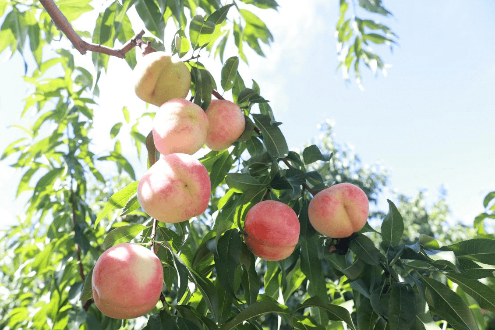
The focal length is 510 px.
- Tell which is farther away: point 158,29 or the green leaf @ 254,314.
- Point 158,29.
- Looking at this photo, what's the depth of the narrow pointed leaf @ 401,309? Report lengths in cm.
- 55.5 cm.
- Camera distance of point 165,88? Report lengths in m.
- 0.662 m.
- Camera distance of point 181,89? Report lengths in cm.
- 66.6 cm.
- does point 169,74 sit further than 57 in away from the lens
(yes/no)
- No.
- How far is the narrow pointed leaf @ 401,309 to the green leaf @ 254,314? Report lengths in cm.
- 16.2 cm.
